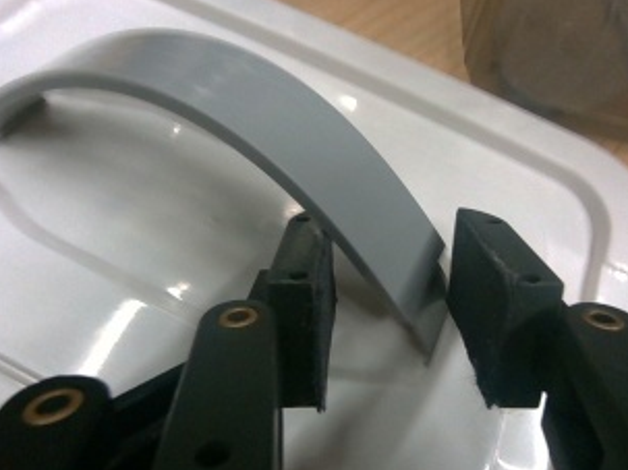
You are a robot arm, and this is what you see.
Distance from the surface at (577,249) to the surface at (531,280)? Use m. Just about 0.075 meters.
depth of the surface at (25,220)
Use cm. Looks like 12.9 centimeters.
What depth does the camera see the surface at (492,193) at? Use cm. Estimated at 14.3 centimeters.
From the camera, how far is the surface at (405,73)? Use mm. Roughly 165 millimeters.
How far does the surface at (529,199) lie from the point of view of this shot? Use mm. Roughly 142 millimeters from the viewpoint.
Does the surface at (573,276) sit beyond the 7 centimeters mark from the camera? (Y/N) Y
